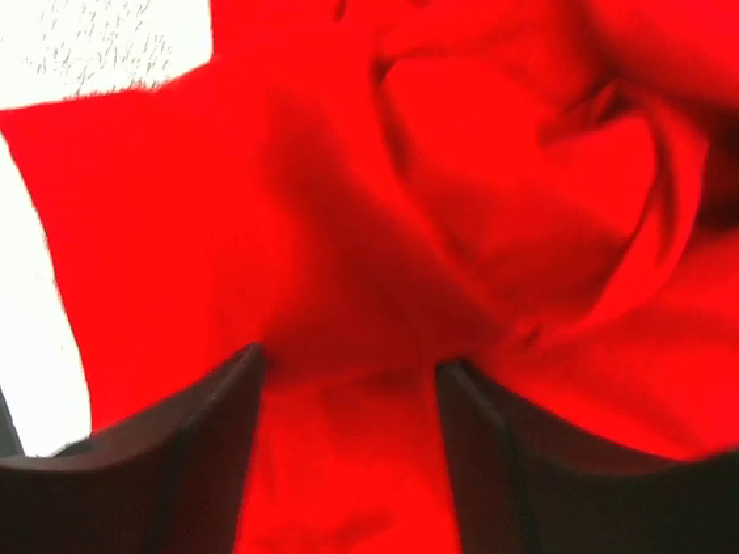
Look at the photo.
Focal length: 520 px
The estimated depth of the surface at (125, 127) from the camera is 169 mm.
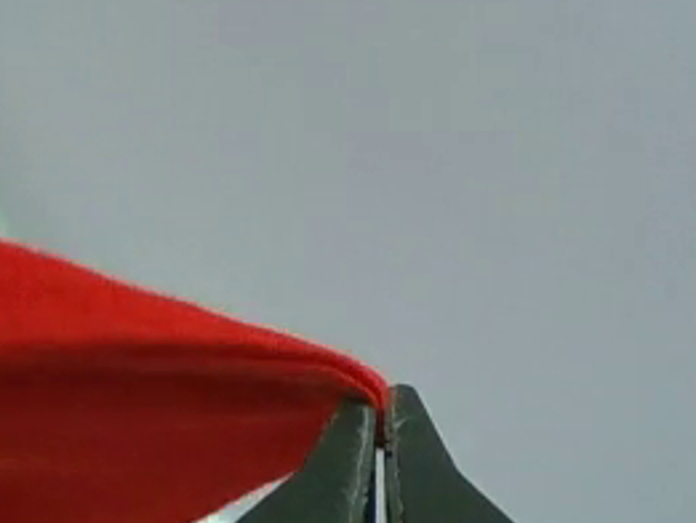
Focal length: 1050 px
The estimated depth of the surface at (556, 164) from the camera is 652 mm.
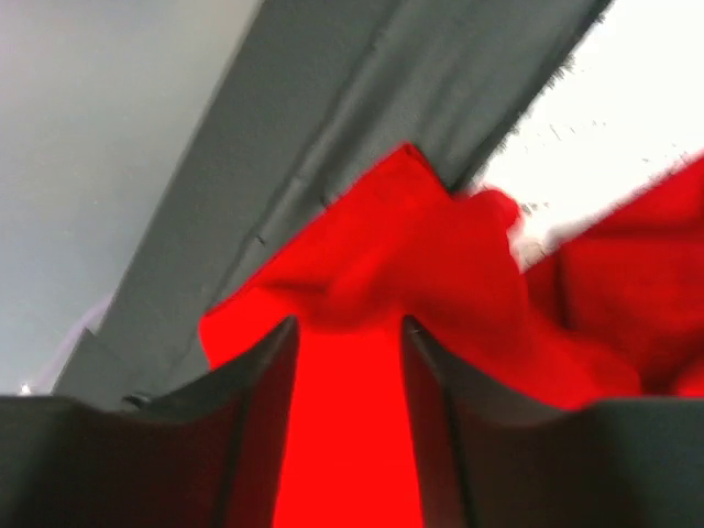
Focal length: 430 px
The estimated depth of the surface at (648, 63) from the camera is 155 mm.
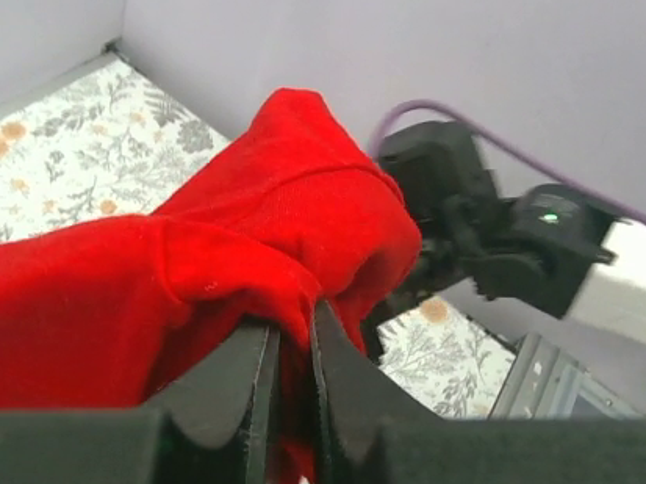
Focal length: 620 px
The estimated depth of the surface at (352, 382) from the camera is 90 mm.
